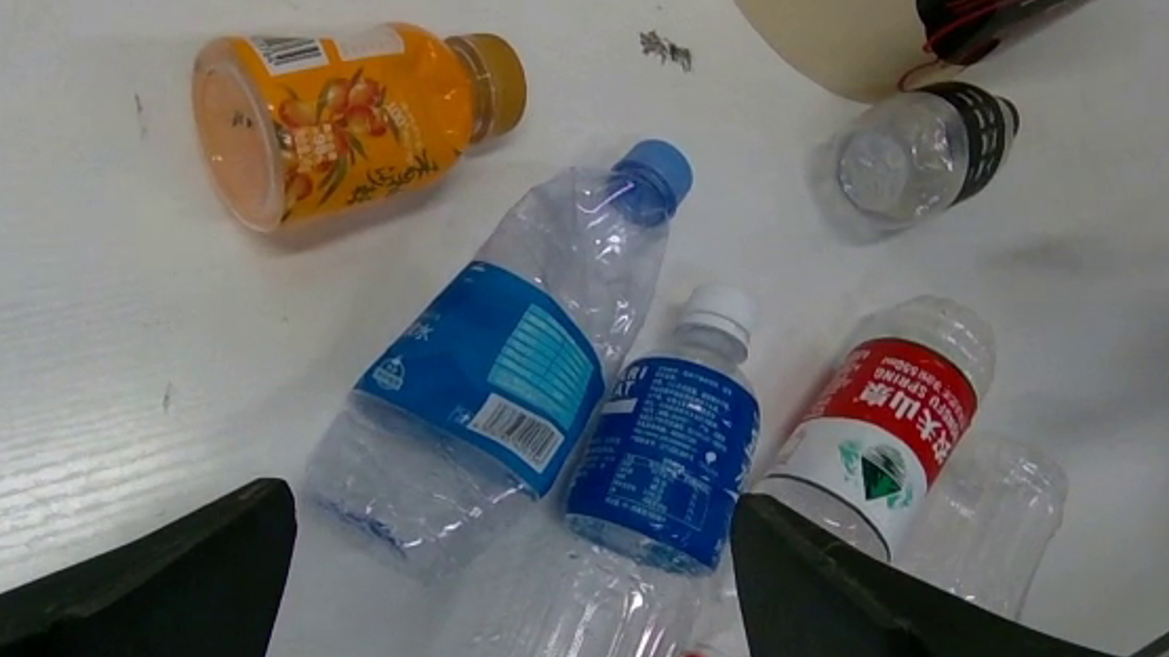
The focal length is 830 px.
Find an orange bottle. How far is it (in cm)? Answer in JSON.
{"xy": [319, 127], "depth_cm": 25.5}
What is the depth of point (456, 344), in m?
0.287
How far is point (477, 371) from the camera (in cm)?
28.4
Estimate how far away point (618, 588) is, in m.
0.303
